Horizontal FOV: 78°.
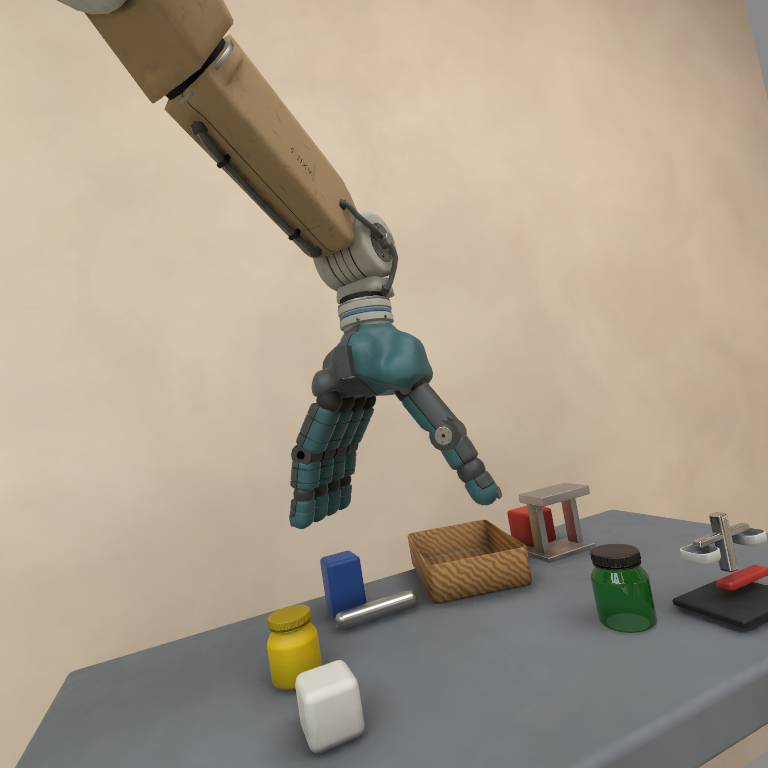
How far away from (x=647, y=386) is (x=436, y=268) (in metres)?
0.694

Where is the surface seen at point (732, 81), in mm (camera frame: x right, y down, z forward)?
(1198, -1040, 1630)

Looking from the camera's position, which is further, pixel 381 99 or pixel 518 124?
pixel 518 124

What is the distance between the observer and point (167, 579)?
2.725ft

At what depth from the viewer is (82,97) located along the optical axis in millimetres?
876

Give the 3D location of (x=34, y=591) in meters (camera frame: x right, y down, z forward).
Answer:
(-0.561, 0.333, 0.761)

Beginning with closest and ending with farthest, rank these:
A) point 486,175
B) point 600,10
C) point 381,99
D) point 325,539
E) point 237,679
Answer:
point 237,679 → point 325,539 → point 381,99 → point 486,175 → point 600,10

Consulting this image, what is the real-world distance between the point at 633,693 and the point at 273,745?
31.9 centimetres

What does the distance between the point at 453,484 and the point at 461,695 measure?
2.022 ft

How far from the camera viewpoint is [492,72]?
4.079 feet

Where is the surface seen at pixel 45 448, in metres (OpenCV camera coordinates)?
(-0.564, 0.107, 0.790)

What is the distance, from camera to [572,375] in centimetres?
121.6

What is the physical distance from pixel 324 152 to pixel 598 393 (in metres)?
0.896

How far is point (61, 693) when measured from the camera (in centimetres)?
58.1

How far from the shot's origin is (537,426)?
1157mm

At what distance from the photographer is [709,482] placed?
4.426 ft

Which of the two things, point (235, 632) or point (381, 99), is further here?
point (381, 99)

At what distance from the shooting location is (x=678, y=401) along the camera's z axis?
4.409 ft

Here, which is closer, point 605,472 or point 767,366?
point 605,472

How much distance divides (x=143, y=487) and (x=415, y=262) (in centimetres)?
72.4

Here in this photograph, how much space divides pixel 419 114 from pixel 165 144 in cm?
58.7

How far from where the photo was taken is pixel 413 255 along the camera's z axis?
1.090 metres

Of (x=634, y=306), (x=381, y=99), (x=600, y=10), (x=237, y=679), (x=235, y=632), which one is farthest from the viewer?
(x=600, y=10)
